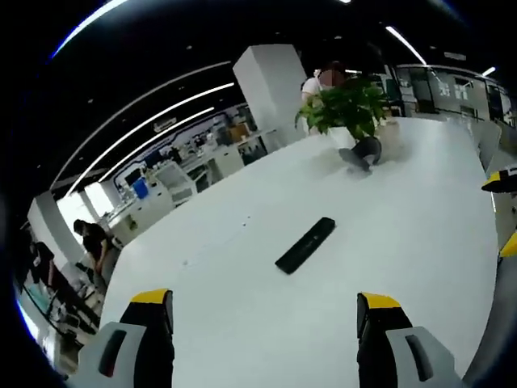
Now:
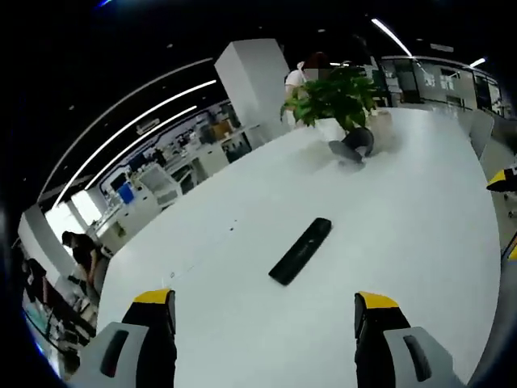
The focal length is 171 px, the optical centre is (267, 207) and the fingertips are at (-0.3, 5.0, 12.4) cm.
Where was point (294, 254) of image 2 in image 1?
[299, 247]
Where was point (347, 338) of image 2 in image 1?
[350, 337]
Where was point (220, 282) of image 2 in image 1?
[229, 271]
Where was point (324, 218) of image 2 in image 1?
[329, 218]
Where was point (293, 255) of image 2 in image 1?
[299, 248]
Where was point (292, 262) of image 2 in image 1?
[297, 254]
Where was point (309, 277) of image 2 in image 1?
[313, 270]
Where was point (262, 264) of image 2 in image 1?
[268, 256]
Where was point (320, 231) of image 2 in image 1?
[324, 229]
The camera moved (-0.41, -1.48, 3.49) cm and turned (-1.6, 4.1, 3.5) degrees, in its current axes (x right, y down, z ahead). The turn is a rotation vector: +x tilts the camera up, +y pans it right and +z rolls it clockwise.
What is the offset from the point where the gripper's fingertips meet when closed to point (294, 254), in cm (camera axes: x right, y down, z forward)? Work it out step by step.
In image 1: (299, 247)
Lens distortion: too large to triangulate
Depth ~ 28.7 cm
Right of the camera ~ 4.6 cm
Down from the camera ~ 8.2 cm
Offset = (right, down, depth) - fingertips = (4.6, 8.2, 28.7) - (-0.3, 5.0, 12.4) = (4.9, 3.2, 16.3) cm
Between the fingers? no
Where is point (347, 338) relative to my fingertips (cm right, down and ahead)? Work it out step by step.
In image 1: (350, 337)
Lens distortion: too large to triangulate
Depth ~ 15.0 cm
Right of the camera ~ 10.1 cm
Down from the camera ~ 16.5 cm
Offset = (right, down, depth) - fingertips = (10.1, 16.5, 15.0) - (-0.3, 5.0, 12.4) = (10.4, 11.5, 2.6) cm
Between the fingers? no
